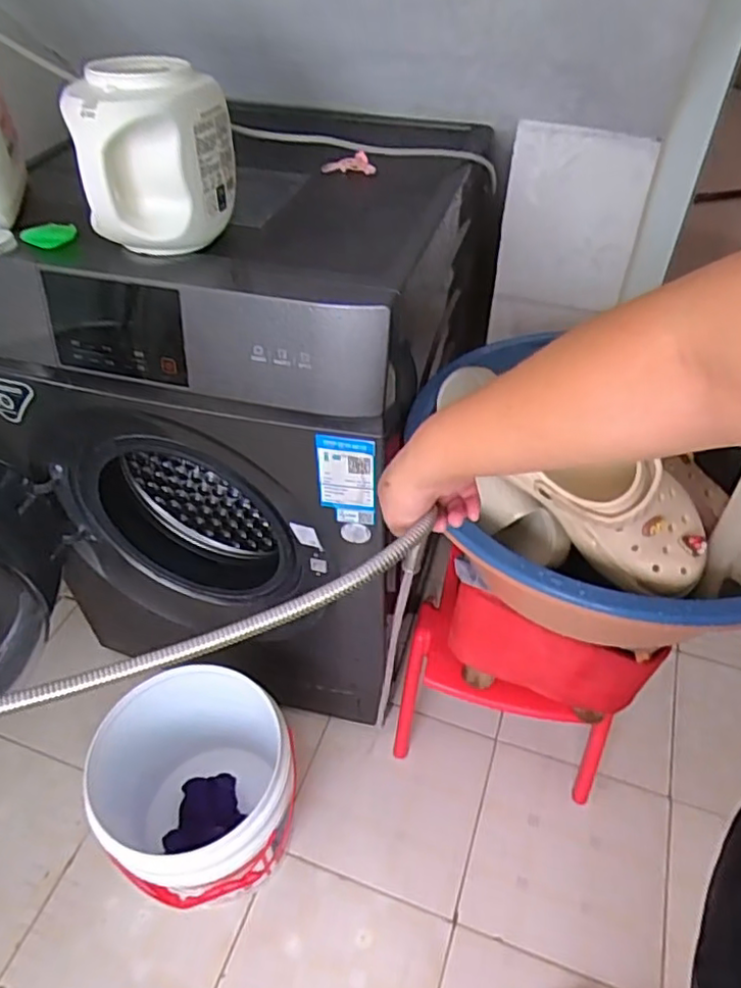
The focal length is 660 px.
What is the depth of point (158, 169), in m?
0.601
